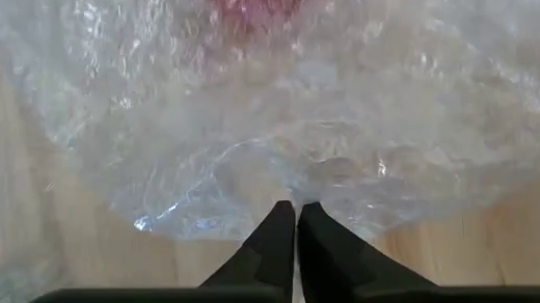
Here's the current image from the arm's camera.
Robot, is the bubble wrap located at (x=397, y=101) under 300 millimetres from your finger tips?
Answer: yes
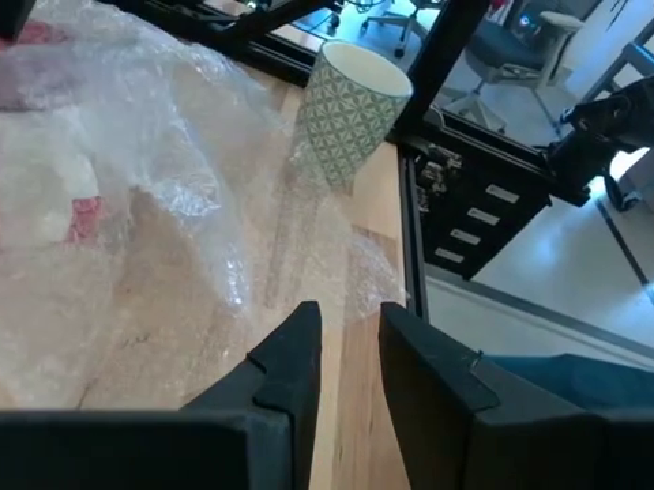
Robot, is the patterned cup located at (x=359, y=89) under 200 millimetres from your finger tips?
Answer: no
